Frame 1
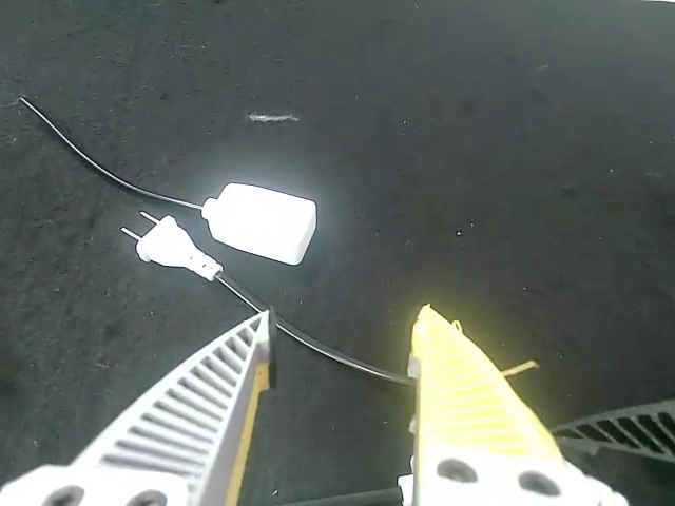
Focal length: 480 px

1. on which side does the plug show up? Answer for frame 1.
Left
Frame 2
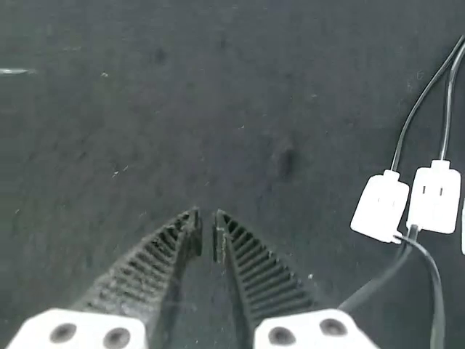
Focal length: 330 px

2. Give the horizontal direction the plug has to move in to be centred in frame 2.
Left
